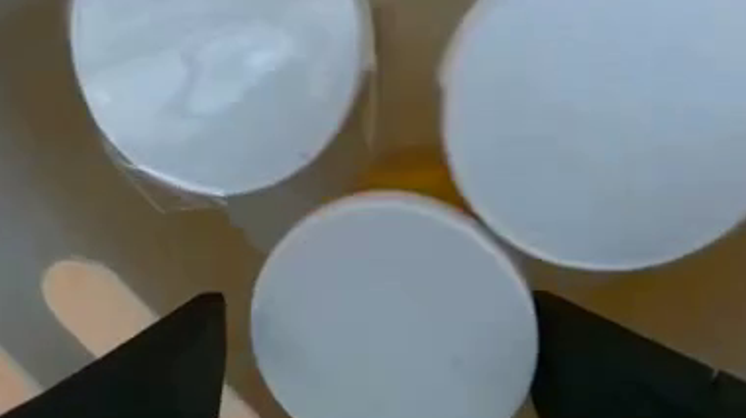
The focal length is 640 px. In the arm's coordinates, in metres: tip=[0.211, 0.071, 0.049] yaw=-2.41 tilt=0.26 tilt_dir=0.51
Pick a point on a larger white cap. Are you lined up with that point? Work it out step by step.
Larger white cap: pixel (395, 328)
Where the gripper would land: (370, 315)
Error right in the image ≈ 0.006 m
Error up in the image ≈ 0.004 m
Image right, in the arm's axes = (cos(yaw), sin(yaw)) = (cos(-2.41), sin(-2.41)) = (-0.744, -0.668)
Image up, in the arm's axes = (-sin(yaw), cos(yaw)) = (0.668, -0.744)
Move = error right × image right + error up × image up = 0.006 × (-0.744, -0.668) + 0.004 × (0.668, -0.744) = (-0.002, -0.007) m
Goal = tip + move = (0.211, 0.071) + (-0.002, -0.007) = (0.209, 0.064) m
Distance to move = √((-0.002)² + (-0.007)²) = 0.007 m
Lined up (within 0.02 m)? 0.007 < 0.02, so yes
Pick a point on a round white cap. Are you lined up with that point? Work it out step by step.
Round white cap: pixel (627, 69)
Where the gripper would land: (370, 315)
Error right in the image ≈ 0.033 m
Error up in the image ≈ 0.043 m
Image right, in the arm's axes = (cos(yaw), sin(yaw)) = (cos(-2.41), sin(-2.41)) = (-0.744, -0.668)
Image up, in the arm's axes = (-sin(yaw), cos(yaw)) = (0.668, -0.744)
Move = error right × image right + error up × image up = 0.033 × (-0.744, -0.668) + 0.043 × (0.668, -0.744) = (0.004, -0.054) m
Goal = tip + move = (0.211, 0.071) + (0.004, -0.054) = (0.215, 0.017) m
Distance to move = √(0.004² + (-0.054)²) = 0.054 m
Lined up (within 0.02 m)? 0.054 ≥ 0.02, so no
